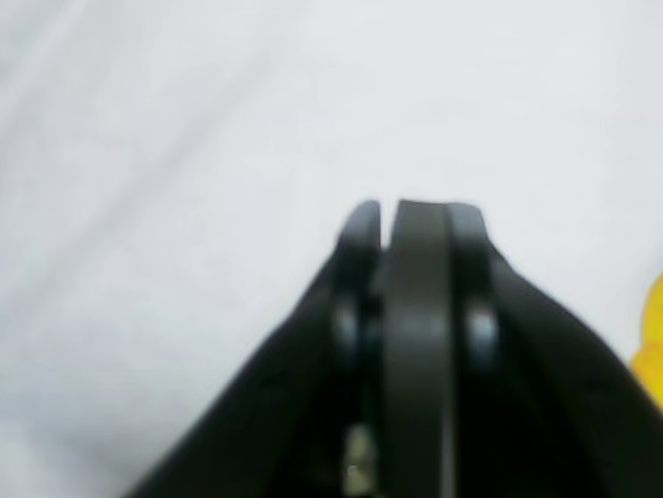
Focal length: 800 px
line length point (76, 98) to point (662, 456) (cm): 17.4
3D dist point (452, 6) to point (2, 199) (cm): 11.6
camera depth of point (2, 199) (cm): 20.3
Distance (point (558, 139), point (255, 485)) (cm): 13.7
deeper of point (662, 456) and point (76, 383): point (76, 383)
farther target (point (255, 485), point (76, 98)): point (76, 98)
